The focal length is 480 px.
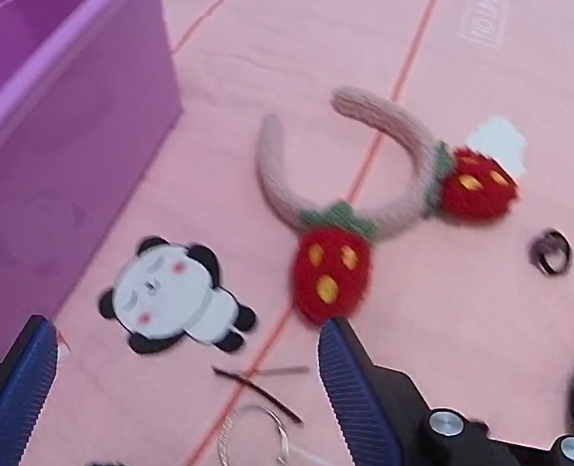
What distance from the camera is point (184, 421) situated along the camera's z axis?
0.30 meters

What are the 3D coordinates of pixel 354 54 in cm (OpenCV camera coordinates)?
(7.7, -18.5, 47.7)

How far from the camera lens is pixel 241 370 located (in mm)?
315

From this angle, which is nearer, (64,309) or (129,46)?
(129,46)

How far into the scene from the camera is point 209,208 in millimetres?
388

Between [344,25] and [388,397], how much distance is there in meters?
0.49

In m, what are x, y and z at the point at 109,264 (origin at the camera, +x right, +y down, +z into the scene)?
(-0.142, 0.026, 0.366)

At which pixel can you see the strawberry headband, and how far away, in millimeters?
[380,189], 387 millimeters

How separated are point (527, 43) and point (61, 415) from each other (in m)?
0.59

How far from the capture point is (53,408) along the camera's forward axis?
0.30 metres

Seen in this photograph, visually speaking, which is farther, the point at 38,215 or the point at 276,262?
the point at 276,262

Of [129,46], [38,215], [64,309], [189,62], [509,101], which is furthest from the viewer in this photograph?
[189,62]

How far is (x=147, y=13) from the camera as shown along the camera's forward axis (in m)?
0.33

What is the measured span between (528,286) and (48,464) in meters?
0.37

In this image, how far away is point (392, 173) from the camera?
39.4 cm

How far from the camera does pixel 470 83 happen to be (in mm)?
443

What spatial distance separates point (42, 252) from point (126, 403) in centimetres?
12.2

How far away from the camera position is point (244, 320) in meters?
0.33
